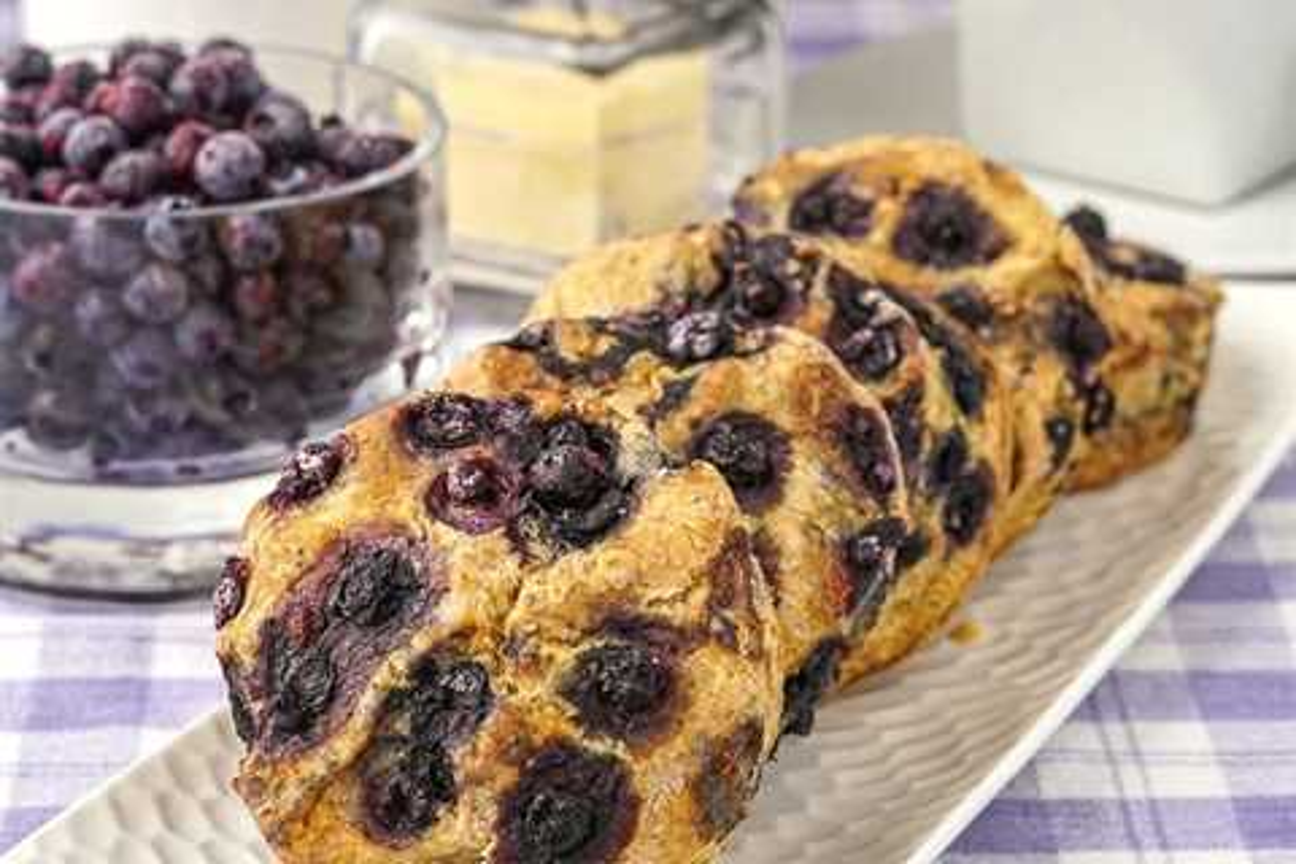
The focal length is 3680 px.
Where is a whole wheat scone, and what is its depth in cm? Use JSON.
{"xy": [878, 355], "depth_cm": 54.3}
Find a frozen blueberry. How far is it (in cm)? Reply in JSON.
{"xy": [946, 230], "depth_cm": 58.8}
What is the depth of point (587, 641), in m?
0.479
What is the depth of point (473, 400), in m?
0.504
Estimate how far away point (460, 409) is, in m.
0.502
